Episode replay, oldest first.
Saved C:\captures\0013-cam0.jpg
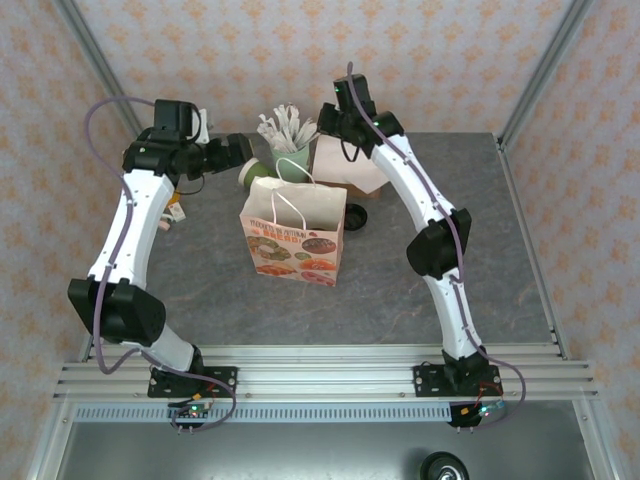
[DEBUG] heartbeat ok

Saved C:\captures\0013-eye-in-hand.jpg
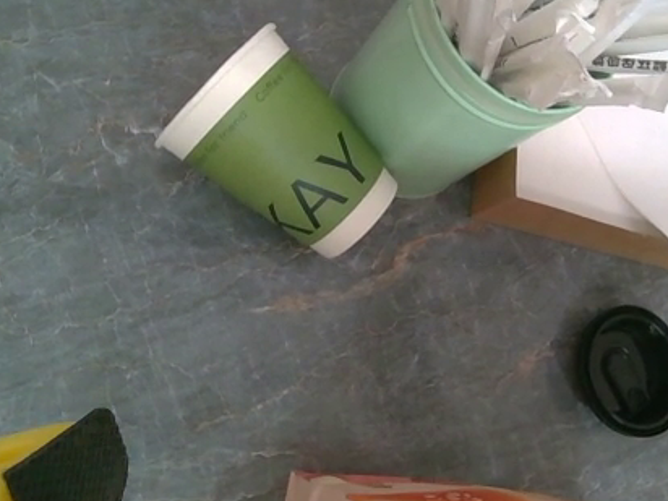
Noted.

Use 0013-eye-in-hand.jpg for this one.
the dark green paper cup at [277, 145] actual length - 112 millimetres
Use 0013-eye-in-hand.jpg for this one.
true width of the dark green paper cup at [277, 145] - 71 millimetres
